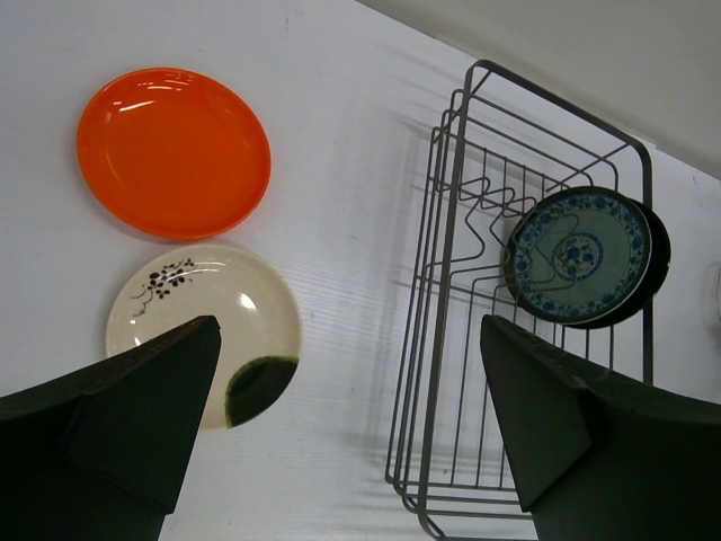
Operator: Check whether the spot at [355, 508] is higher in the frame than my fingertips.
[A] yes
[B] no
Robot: B
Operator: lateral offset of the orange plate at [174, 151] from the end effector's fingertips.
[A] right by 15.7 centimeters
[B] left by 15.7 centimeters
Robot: B
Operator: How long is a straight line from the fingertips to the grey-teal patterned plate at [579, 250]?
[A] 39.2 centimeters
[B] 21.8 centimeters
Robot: A
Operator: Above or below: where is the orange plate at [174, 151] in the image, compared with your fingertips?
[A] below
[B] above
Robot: B
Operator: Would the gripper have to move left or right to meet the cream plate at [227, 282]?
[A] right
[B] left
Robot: B
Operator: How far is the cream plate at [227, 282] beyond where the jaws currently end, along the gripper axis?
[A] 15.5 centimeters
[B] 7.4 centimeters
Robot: A
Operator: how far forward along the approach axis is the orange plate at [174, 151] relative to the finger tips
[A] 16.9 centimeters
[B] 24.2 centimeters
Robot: B
